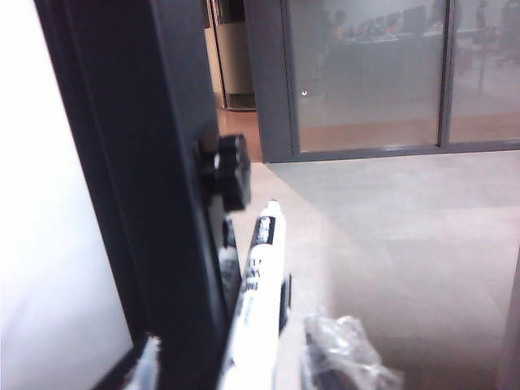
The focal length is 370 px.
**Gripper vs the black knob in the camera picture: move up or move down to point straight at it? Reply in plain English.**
Needs to go up.

